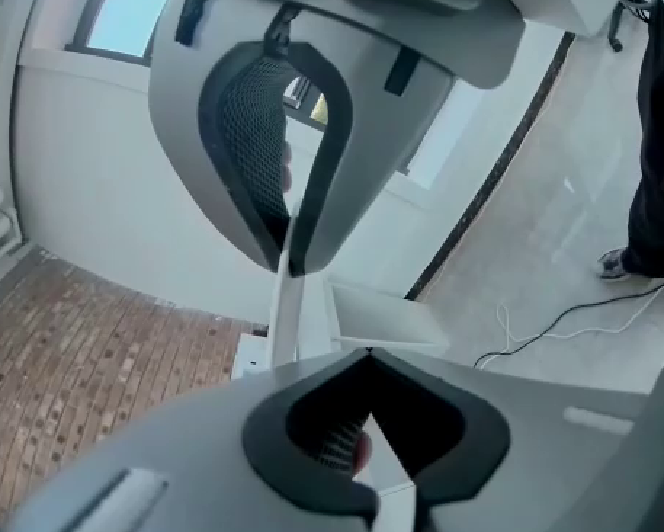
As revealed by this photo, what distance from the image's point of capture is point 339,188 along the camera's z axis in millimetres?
86

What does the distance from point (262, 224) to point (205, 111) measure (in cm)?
5.3

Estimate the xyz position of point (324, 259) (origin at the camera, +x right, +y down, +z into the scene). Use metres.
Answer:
(-0.004, -0.003, 0.107)

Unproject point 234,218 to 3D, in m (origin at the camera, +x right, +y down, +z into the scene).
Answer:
(-0.044, -0.020, 0.095)

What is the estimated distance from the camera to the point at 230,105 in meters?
0.077

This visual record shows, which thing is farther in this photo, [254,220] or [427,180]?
[427,180]

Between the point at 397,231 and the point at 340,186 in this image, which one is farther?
the point at 397,231

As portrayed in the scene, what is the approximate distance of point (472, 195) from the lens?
0.920 m

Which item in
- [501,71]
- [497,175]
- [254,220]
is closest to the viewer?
[501,71]

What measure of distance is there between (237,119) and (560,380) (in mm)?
1107

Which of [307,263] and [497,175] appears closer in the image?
[307,263]

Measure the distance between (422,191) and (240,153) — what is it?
0.974m

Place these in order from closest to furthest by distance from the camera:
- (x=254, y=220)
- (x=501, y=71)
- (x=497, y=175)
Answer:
(x=501, y=71) < (x=254, y=220) < (x=497, y=175)

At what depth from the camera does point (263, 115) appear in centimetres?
9.9

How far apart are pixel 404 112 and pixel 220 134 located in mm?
72

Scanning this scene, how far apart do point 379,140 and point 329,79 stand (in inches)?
1.13

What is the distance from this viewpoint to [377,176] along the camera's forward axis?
8.2 centimetres

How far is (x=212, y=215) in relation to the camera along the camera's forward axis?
95mm

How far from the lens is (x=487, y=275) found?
0.869 metres

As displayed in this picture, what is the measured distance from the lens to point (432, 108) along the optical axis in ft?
0.202

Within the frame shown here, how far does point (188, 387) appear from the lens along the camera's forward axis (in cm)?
88.7

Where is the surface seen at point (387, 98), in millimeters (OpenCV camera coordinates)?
(17, -58, 61)
